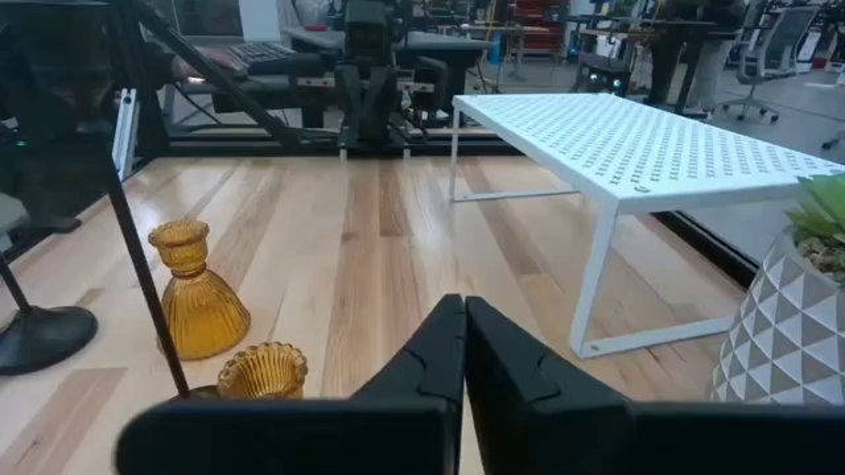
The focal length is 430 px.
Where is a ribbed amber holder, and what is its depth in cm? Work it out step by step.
Location: (206, 314)
Edges: (175, 222), (219, 353)
Apparent size = √((219 - 175)² + (353 - 222)²) = 138 px
True size ≈ 10.3 cm
Depth = focal length × true size / apparent size = 430 × 10.3 / 138 = 32.1 cm
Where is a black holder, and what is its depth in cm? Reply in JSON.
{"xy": [48, 334], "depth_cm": 31.4}
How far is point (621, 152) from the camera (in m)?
0.342
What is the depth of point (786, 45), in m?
4.276
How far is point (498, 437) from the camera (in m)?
0.071
